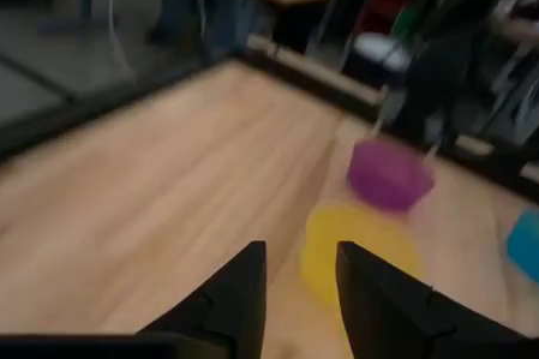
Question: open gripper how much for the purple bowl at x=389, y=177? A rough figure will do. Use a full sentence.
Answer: The real width of the purple bowl at x=389, y=177 is roughly 105 mm.

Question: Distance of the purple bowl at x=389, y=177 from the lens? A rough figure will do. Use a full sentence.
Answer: The purple bowl at x=389, y=177 appears at a camera distance of 519 mm.

